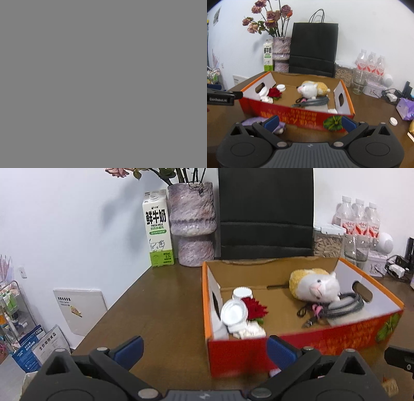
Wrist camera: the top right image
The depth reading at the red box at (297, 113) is 21 centimeters.
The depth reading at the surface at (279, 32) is 48 centimeters.
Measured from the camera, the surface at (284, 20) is 39 centimeters away.
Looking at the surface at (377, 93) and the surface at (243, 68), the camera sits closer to the surface at (377, 93).
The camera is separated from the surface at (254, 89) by 30 centimeters.
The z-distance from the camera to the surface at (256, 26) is 39 centimeters.
